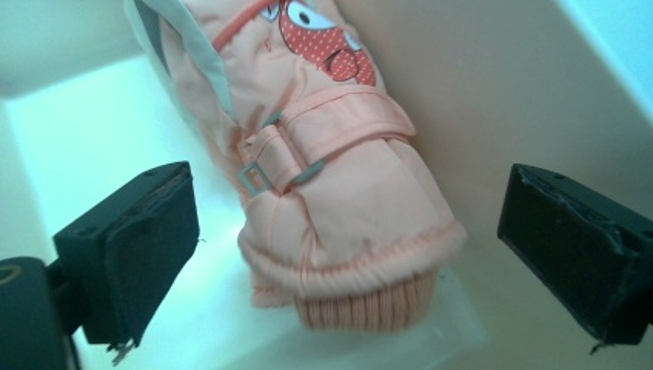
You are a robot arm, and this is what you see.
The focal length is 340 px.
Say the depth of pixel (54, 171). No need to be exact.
Estimated at 8 inches.
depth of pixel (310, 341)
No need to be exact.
I'd say 7 inches.
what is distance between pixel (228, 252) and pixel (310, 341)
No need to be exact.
3 inches
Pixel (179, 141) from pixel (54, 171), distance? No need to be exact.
That's roughly 3 inches.
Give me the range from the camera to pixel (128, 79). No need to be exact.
9 inches.
